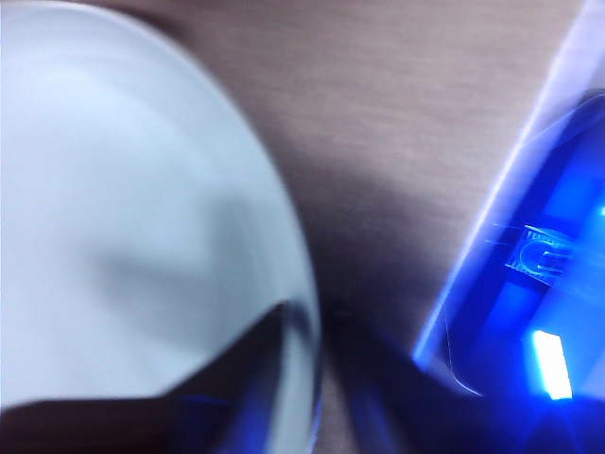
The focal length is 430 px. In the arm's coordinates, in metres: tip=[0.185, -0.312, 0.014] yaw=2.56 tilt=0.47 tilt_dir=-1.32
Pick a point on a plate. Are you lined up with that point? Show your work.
Plate: at (122, 209)
Where the gripper would land: (309, 314)
Offset right in the picture ≈ -0.065 m
Offset up in the picture ≈ 0.033 m
Picture right, in the arm's axes = (cos(yaw), sin(yaw)) = (cos(2.56), sin(2.56)) = (-0.836, 0.549)
Picture up, in the arm's axes = (-sin(yaw), cos(yaw)) = (-0.549, -0.836)
Move = offset right × picture right + offset up × picture up = -0.065 × (-0.836, 0.549) + 0.033 × (-0.549, -0.836) = (0.036, -0.063) m
Goal = tip + move = (0.185, -0.312) + (0.036, -0.063) = (0.221, -0.375) m
Length of the move = √(0.036² + (-0.063)²) = 0.073 m
Lined up (within 0.02 m)? 0.073 ≥ 0.02, so no
